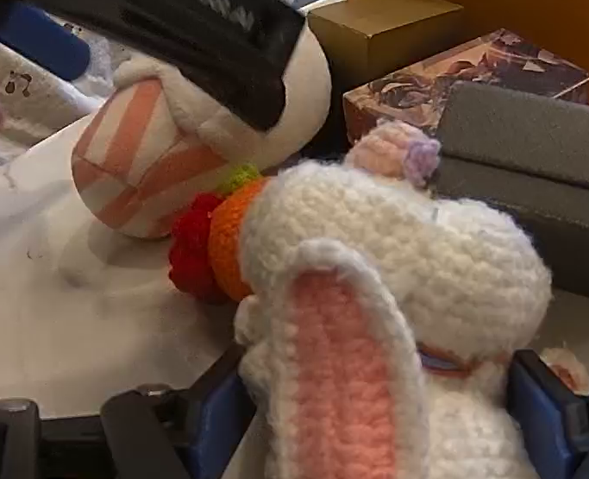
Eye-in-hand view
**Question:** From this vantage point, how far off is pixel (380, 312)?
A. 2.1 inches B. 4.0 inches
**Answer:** B

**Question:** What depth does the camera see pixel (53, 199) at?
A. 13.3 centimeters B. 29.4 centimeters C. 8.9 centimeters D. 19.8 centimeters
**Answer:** B

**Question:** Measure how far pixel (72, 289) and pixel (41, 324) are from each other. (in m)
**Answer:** 0.020 meters.

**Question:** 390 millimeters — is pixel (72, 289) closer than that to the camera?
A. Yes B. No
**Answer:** A

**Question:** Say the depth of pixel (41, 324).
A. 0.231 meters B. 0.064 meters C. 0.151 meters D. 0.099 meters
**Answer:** A

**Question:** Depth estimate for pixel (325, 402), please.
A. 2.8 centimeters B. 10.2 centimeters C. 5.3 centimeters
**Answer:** B

